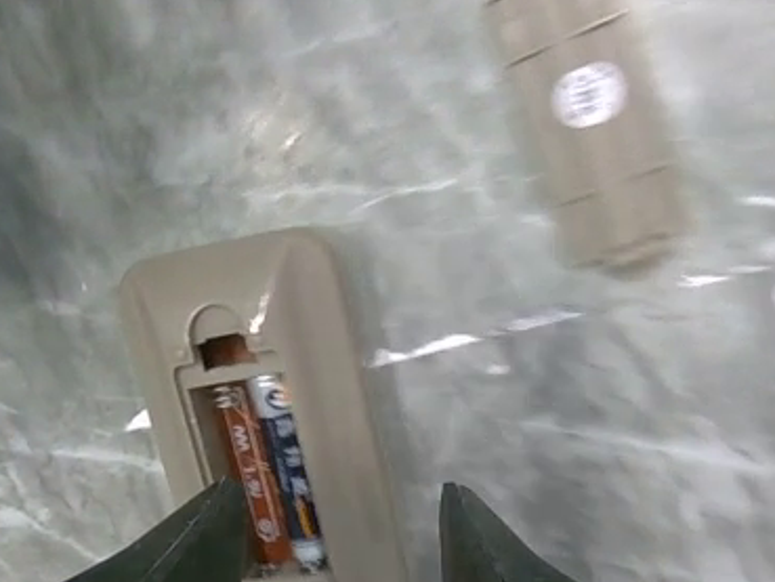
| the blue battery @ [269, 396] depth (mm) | 170 |
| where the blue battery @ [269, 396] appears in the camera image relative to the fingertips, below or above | above |
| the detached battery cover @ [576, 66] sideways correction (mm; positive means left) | -46 |
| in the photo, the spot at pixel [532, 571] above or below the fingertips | below |
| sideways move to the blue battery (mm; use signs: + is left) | +15 |
